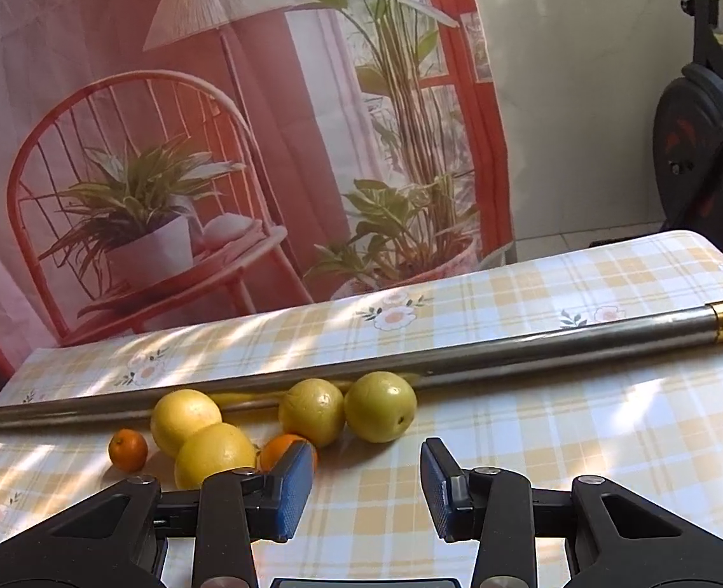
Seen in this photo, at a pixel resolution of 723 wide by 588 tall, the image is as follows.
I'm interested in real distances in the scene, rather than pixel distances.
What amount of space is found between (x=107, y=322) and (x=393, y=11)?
2.315 feet

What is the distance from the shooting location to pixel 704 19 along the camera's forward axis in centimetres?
66.4

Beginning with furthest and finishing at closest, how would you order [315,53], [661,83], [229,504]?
1. [661,83]
2. [315,53]
3. [229,504]

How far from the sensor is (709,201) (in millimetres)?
842

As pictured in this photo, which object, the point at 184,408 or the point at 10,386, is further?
the point at 10,386

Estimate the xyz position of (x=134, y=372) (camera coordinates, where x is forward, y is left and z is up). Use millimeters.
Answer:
(473, 248, -81)

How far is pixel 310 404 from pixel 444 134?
0.690 metres

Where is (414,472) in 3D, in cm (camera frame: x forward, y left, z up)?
(27.9, -3.3, -11.0)

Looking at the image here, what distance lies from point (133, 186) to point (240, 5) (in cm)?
31.6

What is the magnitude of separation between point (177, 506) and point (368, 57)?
0.788m

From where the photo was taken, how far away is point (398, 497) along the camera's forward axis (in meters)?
0.266

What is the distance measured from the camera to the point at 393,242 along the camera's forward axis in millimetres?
894

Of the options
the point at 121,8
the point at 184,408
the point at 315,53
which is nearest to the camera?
the point at 184,408

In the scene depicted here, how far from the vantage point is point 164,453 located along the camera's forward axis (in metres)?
0.351

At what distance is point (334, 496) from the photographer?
0.279 m

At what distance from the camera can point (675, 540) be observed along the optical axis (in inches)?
2.26

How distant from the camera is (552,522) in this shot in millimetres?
82

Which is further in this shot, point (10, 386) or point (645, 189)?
point (645, 189)

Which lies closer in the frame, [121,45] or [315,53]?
[121,45]

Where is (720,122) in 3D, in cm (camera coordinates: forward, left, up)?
(71.7, -72.2, 37.0)

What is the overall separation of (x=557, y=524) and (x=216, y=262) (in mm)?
722

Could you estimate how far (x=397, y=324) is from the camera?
1.369 feet

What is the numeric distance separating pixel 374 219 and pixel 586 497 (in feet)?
2.637
